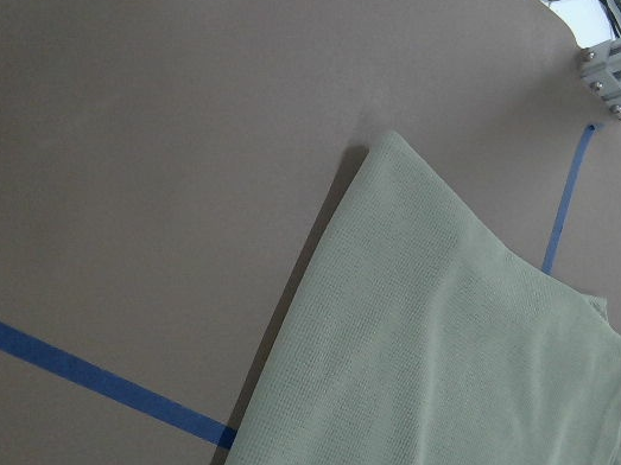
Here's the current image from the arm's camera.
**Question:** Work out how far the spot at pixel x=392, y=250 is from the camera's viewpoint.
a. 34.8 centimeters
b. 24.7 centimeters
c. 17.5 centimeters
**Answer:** a. 34.8 centimeters

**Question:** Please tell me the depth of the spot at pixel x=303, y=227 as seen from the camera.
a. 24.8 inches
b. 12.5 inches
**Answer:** b. 12.5 inches

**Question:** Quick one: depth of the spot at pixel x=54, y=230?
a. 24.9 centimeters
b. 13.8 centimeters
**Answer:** a. 24.9 centimeters

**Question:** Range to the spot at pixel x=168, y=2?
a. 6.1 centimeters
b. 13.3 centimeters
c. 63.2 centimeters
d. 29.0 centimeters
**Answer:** d. 29.0 centimeters

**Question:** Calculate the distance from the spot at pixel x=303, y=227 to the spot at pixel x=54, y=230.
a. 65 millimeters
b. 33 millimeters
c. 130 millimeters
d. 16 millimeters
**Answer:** c. 130 millimeters

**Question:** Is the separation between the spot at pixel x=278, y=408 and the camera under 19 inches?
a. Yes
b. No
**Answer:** a. Yes

